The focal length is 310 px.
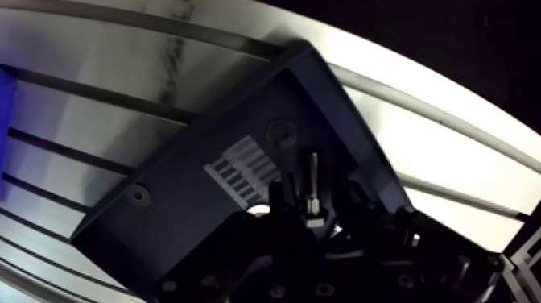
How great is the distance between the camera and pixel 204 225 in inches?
8.18

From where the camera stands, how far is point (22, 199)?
8.49 inches

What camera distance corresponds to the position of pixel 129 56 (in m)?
0.158

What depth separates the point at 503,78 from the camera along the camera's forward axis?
918 mm

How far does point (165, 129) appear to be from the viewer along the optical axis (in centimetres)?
18.0

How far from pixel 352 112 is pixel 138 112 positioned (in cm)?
12.2

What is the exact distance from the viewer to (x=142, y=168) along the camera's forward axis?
17.4 cm

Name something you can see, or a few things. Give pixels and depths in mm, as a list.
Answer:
- small silver bolt [312,187]: 178 mm
- black tray [186,210]: 202 mm
- white striped label [245,169]: 184 mm

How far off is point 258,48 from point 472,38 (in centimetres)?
110.8

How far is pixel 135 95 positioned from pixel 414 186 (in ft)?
0.638

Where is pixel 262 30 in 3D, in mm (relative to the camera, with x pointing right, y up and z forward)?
(2, 64, 151)

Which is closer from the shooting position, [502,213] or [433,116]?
[433,116]

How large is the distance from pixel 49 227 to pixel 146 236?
107 mm

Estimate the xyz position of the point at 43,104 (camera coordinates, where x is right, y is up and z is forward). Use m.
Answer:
(-0.148, 0.035, 0.173)

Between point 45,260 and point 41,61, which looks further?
point 45,260

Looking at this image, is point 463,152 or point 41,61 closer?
point 41,61

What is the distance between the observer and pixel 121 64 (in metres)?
0.160

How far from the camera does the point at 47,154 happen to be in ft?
0.630
